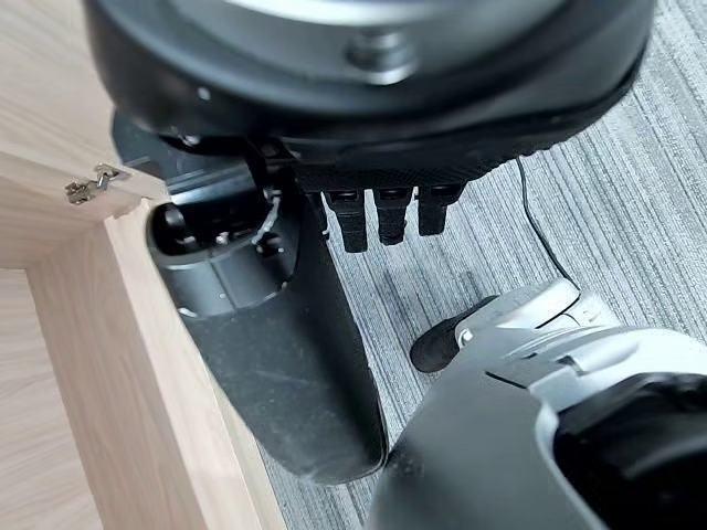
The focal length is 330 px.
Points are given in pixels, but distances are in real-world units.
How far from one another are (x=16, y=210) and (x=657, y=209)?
3.079ft

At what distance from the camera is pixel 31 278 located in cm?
64.8

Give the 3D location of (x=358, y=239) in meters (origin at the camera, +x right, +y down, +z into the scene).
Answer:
(0.003, -0.017, 0.148)

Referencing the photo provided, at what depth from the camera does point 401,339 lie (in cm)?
58.7

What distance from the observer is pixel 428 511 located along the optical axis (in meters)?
0.088

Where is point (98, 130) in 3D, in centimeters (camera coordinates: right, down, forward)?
(-33.3, -19.1, 44.0)

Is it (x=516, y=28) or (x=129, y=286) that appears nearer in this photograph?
(x=516, y=28)

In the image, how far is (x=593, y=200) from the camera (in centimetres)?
52.2

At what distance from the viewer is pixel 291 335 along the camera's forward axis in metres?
0.063

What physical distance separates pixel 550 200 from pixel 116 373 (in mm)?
799

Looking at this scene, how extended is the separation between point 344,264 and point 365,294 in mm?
68

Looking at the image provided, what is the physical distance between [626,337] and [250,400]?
127 mm

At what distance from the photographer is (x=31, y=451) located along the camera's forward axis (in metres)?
0.527

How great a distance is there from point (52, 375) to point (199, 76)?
0.788 m

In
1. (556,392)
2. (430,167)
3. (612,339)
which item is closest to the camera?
(430,167)

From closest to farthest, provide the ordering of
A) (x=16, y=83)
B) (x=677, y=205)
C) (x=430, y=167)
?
1. (x=430, y=167)
2. (x=16, y=83)
3. (x=677, y=205)

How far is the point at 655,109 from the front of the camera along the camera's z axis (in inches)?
19.86

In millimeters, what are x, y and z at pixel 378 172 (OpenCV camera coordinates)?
(5, -21, 68)

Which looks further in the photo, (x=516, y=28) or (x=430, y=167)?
(x=430, y=167)

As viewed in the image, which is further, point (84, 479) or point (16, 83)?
point (84, 479)

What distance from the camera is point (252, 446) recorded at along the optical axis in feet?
1.967

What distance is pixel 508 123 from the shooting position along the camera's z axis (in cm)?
5.2

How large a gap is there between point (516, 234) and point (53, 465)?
0.855 meters
